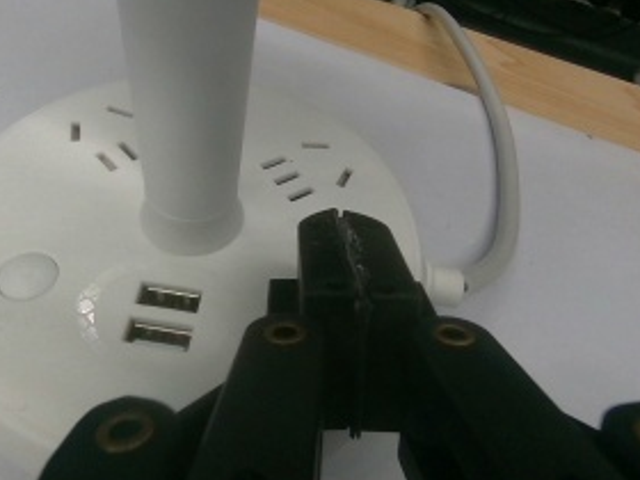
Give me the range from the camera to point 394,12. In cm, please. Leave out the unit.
30.3
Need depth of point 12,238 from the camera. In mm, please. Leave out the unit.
106
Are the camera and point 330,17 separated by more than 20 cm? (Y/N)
Y
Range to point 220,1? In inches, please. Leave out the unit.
2.8
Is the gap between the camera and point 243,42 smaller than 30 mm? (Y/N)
N
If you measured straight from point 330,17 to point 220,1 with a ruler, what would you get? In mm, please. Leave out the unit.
236
